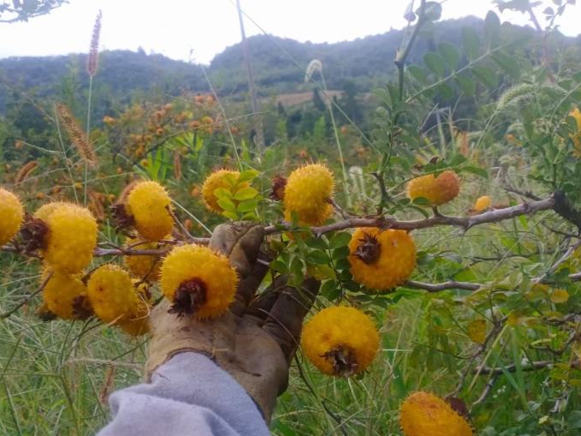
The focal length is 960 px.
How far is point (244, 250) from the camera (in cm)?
55.8
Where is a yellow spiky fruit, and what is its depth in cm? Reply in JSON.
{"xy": [340, 341], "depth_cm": 52.2}
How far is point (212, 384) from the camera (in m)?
0.51
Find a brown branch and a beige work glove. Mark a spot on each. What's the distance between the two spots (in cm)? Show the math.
Brown branch: at (429, 221), depth: about 54.3 cm
Beige work glove: at (241, 326), depth: about 57.8 cm
Gap across the image: about 12.4 cm
Depth gap = 57.8 - 54.3 = 3.5 cm
Straight-line distance = sqrt(gap across the image^2 + depth gap^2) = sqrt(12.4^2 + 3.5^2) = 12.9 cm
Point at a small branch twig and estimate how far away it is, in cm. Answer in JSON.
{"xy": [442, 285], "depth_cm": 58.8}
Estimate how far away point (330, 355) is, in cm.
52.3
